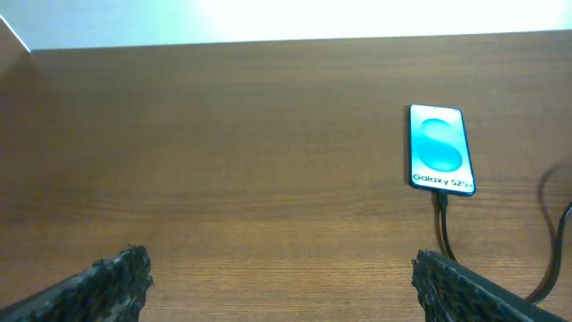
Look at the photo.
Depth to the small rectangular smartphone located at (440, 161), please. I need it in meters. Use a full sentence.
In this image, the depth of the small rectangular smartphone located at (440, 161) is roughly 0.379 m.
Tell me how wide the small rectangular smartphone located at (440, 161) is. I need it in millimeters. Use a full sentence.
The estimated width of the small rectangular smartphone located at (440, 161) is 78 mm.
